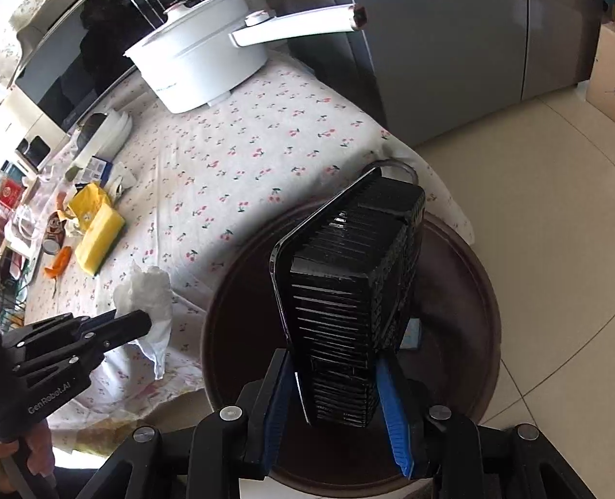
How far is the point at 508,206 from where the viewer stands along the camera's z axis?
487 mm

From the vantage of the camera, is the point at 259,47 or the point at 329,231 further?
the point at 259,47

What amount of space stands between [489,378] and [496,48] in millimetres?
629

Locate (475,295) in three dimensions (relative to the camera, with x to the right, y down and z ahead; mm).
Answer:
(131, 34, 205)

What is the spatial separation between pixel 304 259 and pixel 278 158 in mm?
226

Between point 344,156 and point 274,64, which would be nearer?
point 344,156

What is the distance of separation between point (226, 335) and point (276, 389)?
0.685ft

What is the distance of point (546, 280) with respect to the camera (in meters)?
0.401

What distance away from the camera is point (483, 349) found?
7.28 inches

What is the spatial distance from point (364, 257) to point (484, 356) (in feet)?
0.510

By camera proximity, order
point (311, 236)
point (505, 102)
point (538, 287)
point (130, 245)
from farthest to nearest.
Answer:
point (505, 102) → point (538, 287) → point (130, 245) → point (311, 236)

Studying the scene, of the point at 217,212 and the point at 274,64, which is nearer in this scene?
the point at 217,212

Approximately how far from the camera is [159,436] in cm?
6.4

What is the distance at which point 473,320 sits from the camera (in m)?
0.215

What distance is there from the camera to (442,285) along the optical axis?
27.0cm

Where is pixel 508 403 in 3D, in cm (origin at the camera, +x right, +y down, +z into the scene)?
(31.3, 23.6, 34.2)

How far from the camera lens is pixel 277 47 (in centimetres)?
74.1

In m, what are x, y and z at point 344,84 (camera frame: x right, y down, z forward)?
(0.071, -0.367, 0.583)

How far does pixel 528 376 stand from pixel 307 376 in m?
0.446

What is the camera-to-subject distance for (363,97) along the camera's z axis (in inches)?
20.98

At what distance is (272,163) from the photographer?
0.295 m

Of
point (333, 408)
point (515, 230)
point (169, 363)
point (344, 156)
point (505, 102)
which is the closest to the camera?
point (333, 408)

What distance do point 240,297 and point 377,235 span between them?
0.220 metres
